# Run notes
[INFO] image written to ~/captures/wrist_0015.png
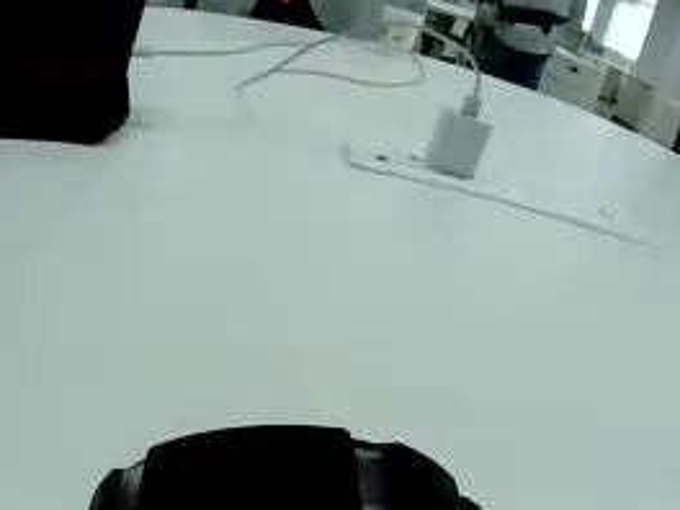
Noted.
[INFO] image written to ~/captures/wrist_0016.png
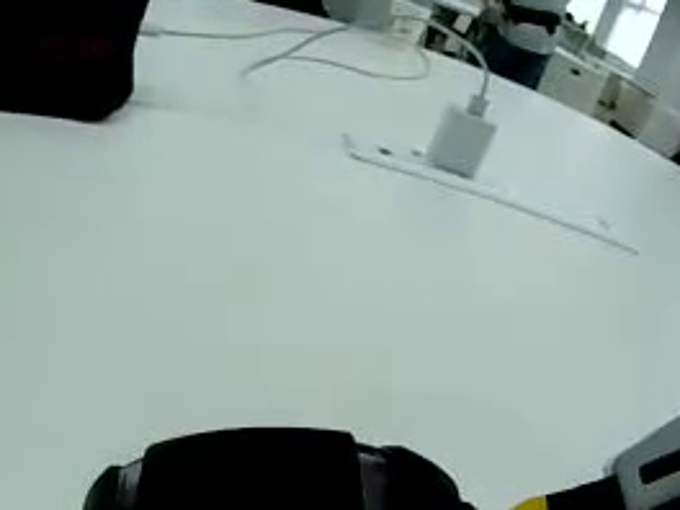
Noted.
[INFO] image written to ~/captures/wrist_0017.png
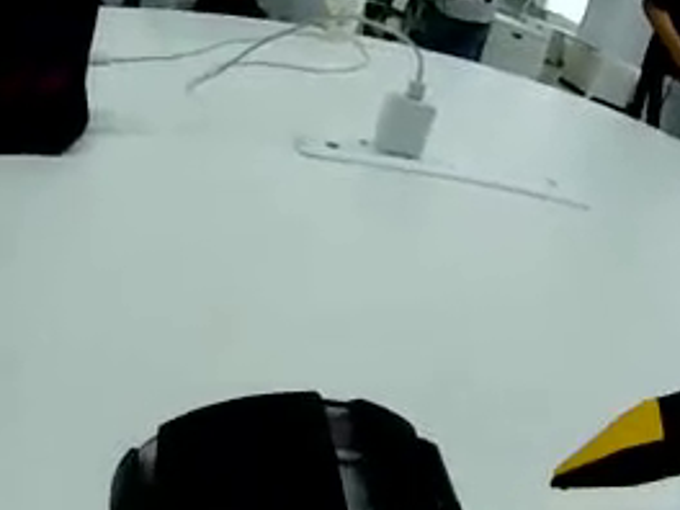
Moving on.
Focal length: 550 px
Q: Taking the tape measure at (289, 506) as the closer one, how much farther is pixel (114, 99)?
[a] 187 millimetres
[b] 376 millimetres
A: b
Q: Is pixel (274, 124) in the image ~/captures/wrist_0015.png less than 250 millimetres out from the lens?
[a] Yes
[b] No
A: b
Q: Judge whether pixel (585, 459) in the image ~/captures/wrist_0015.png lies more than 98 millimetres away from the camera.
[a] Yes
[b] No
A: a
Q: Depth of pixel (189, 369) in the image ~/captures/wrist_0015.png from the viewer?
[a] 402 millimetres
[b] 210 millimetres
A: b
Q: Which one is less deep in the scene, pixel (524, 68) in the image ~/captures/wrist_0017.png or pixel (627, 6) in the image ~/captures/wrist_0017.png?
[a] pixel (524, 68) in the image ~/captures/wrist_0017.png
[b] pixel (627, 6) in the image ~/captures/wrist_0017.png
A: a
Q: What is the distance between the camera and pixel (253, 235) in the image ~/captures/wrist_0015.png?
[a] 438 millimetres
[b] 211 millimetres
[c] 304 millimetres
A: c
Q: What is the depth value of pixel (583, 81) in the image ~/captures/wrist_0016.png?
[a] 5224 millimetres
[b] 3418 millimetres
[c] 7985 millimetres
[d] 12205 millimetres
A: b
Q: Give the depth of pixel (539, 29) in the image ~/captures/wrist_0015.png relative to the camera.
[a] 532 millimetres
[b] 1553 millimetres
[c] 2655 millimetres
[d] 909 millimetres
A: c
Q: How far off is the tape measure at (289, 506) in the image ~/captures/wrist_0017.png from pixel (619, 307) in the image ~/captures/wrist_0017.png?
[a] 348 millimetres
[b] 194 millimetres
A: a
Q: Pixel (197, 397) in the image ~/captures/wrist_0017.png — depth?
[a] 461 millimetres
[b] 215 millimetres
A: b
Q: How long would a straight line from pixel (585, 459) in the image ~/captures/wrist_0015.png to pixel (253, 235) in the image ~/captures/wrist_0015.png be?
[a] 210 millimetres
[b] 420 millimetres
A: a
